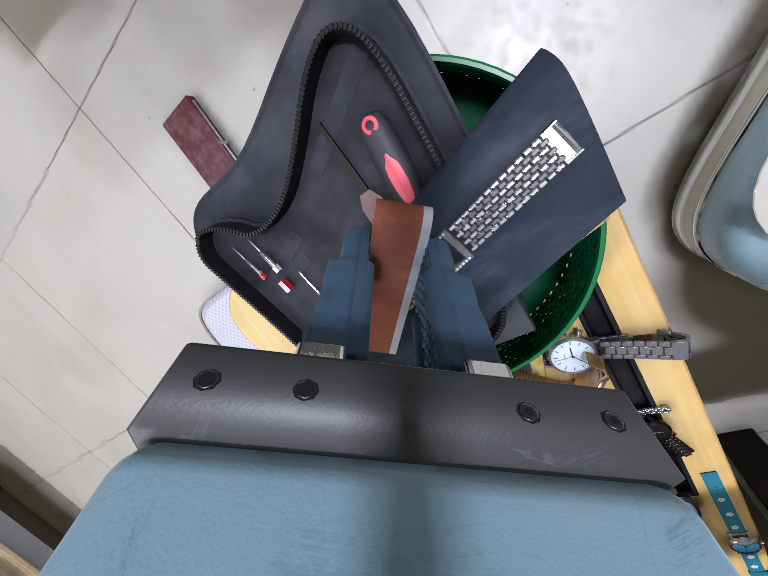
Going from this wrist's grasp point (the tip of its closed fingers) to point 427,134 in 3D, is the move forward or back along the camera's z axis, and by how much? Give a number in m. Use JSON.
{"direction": "forward", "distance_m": 0.020}

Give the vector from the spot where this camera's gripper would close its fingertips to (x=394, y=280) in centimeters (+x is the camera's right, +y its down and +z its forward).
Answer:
(0.0, 1.0, -0.1)

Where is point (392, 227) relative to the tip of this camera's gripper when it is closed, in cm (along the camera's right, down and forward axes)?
(-0.1, -1.1, -1.9)

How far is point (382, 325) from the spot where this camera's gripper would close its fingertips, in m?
0.039

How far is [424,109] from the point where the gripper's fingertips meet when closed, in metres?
0.093

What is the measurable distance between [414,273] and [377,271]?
0.056 ft

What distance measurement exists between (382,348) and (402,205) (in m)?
0.085

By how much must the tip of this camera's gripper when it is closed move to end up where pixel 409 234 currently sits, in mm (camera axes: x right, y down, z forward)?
(6, -9, -17)

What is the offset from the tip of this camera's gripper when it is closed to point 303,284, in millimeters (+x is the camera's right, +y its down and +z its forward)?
(-66, 11, 97)

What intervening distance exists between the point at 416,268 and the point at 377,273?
0.059 ft

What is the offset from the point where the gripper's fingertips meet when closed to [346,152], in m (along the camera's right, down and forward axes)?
(-0.027, -0.069, 0.046)

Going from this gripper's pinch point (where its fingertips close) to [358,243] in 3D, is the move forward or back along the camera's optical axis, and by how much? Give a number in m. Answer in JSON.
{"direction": "back", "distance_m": 0.023}

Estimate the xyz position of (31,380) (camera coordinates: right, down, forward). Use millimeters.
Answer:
(-1260, 331, 1161)

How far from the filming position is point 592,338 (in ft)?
0.947

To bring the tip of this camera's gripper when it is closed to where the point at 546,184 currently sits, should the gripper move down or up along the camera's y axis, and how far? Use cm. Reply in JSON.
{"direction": "up", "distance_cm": 3.6}

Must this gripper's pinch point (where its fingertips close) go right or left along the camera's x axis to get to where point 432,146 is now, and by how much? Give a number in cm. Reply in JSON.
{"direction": "right", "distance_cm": 2.1}

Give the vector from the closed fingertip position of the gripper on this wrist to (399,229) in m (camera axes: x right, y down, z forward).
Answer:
(0.002, -0.011, -0.019)

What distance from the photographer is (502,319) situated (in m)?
0.205

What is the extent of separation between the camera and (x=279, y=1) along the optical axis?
475 millimetres

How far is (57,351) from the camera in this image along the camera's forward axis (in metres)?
1.035
